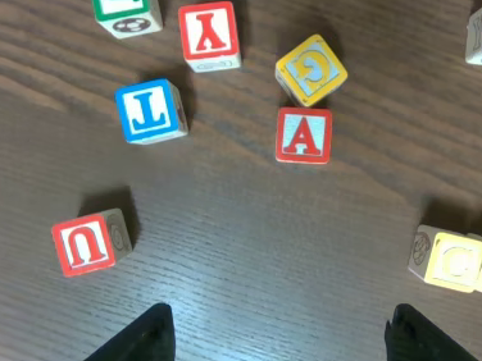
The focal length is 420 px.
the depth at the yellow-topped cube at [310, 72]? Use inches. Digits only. 9.0
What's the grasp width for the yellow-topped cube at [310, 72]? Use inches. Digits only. 1.3
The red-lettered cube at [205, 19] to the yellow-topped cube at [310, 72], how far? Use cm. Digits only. 6.4
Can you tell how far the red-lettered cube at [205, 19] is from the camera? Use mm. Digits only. 227
